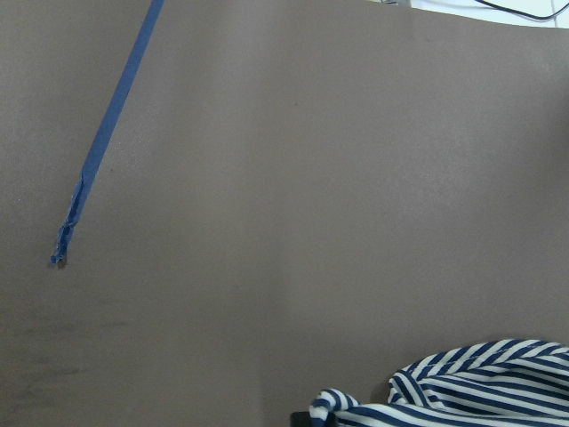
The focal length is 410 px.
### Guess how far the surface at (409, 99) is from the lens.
0.301 m

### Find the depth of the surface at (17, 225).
0.245 m

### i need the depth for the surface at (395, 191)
0.270 m

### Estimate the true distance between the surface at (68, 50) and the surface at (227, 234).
0.188 m

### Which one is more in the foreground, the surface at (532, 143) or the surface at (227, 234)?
the surface at (227, 234)

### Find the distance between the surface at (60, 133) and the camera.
0.272 m

